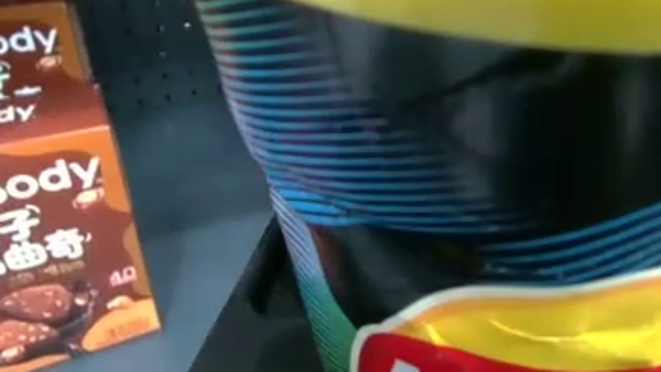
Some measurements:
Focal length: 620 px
Tell me the distance from the viewpoint to the surface at <91, 325>. [centimeters] Just the number.
40.0
Estimate the camera's range to the surface at <72, 149>. [centimeters] Just the number.
31.4
The surface at <132, 177> is less than 30 centimeters from camera, true? Return a boolean.
False
How far does the surface at <132, 177> sit from the surface at <173, 252> (centimeters)? Just the number.
8.7
How far does the surface at <85, 2> lie from the point of view of this shot (centimeters)? Just the number.
50.6
Taking 2 centimeters as the threshold, is the surface at <650, 348> beyond it from the camera? Return a boolean.
True
Would you say the surface at <432, 350> or the surface at <173, 252> is farther from the camera?
surface at <173, 252>
